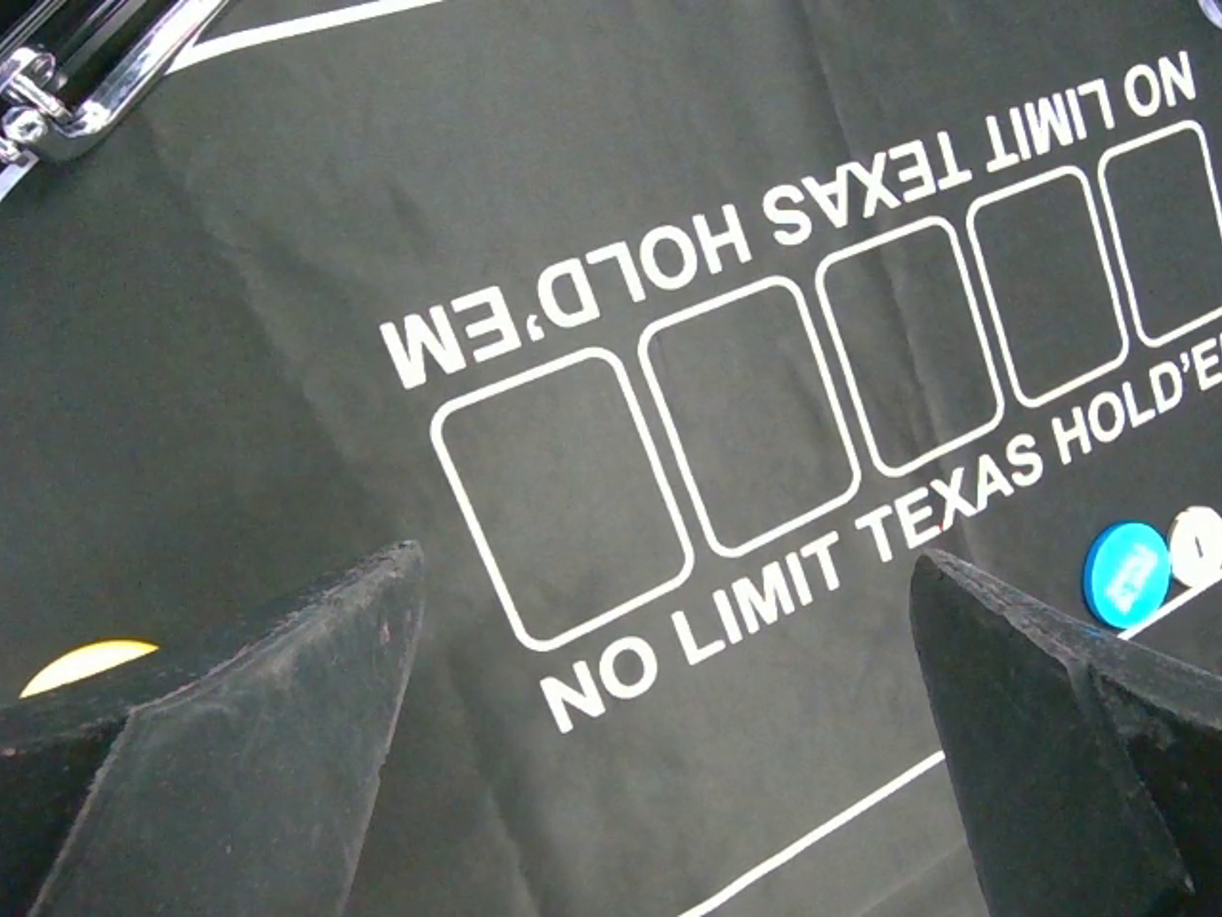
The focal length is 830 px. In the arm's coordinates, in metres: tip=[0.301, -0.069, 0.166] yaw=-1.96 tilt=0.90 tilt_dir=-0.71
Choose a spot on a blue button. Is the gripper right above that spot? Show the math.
Blue button: pixel (1123, 572)
Spot straight below the gripper: (511, 500)
Offset right in the image ≈ 0.283 m
Offset up in the image ≈ -0.043 m
Image right, in the arm's axes = (cos(yaw), sin(yaw)) = (cos(-1.96), sin(-1.96)) = (-0.379, -0.925)
Image up, in the arm's axes = (-sin(yaw), cos(yaw)) = (0.925, -0.379)
Move = offset right * image right + offset up * image up = 0.283 * (-0.379, -0.925) + (-0.043) * (0.925, -0.379) = (-0.147, -0.245) m
Goal = tip + move = (0.301, -0.069) + (-0.147, -0.245) = (0.154, -0.314) m
Distance to move = sqrt((-0.147)^2 + (-0.245)^2) = 0.286 m
Lined up (within 0.02 m)? 0.286 >= 0.02, so no
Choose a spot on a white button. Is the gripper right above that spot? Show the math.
White button: pixel (1200, 543)
Spot straight below the gripper: (511, 500)
Offset right in the image ≈ 0.338 m
Offset up in the image ≈ -0.032 m
Image right, in the arm's axes = (cos(yaw), sin(yaw)) = (cos(-1.96), sin(-1.96)) = (-0.379, -0.925)
Image up, in the arm's axes = (-sin(yaw), cos(yaw)) = (0.925, -0.379)
Move = offset right * image right + offset up * image up = 0.338 * (-0.379, -0.925) + (-0.032) * (0.925, -0.379) = (-0.158, -0.301) m
Goal = tip + move = (0.301, -0.069) + (-0.158, -0.301) = (0.143, -0.370) m
Distance to move = sqrt((-0.158)^2 + (-0.301)^2) = 0.340 m
Lined up (within 0.02 m)? 0.340 >= 0.02, so no
